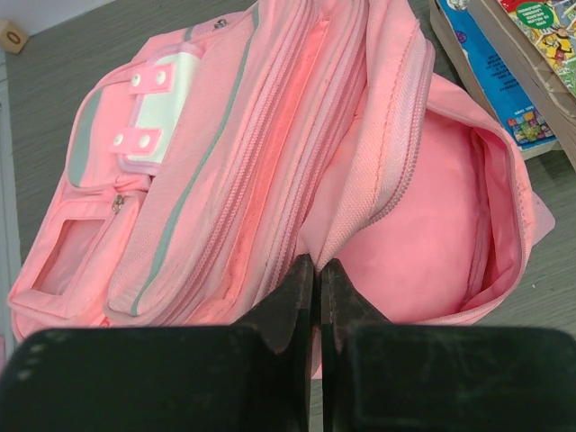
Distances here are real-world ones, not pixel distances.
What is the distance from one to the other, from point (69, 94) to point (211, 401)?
0.588 m

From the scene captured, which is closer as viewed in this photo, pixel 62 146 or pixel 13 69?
pixel 62 146

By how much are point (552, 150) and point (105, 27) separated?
0.566 metres

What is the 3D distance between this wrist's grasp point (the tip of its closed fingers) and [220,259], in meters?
0.041

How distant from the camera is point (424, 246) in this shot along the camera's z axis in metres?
0.325

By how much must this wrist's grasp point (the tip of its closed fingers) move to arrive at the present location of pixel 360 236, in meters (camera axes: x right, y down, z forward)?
(0.054, -0.001, 0.189)

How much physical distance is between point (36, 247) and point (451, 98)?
15.90 inches

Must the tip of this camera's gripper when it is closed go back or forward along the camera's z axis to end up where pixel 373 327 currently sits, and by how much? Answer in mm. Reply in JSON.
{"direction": "back", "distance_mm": 115}

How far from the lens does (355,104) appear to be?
6.24 inches

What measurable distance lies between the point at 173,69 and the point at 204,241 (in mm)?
227

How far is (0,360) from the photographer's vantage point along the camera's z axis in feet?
1.570

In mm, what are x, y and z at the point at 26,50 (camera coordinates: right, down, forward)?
(-359, -228, 566)

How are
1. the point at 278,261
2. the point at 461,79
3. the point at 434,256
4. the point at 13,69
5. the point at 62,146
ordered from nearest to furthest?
1. the point at 278,261
2. the point at 434,256
3. the point at 461,79
4. the point at 62,146
5. the point at 13,69

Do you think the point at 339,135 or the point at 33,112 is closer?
the point at 339,135

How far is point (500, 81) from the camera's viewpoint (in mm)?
337

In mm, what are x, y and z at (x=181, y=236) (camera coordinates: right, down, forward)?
(-46, 9, 176)

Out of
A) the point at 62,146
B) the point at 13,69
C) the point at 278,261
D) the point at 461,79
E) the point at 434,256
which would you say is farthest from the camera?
the point at 13,69

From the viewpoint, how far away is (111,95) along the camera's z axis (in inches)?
15.27

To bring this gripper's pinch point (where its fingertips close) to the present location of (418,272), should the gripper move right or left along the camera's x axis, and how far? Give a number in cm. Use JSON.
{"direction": "right", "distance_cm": 10.0}

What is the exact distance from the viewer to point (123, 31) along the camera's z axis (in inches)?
20.91

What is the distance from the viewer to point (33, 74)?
55.0 cm

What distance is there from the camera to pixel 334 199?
0.465 feet

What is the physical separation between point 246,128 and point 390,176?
0.069m

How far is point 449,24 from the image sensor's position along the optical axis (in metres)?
0.366

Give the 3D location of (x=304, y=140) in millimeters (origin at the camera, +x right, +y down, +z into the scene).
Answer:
(7, -30, 157)

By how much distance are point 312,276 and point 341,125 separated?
6.8cm

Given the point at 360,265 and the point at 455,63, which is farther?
the point at 455,63
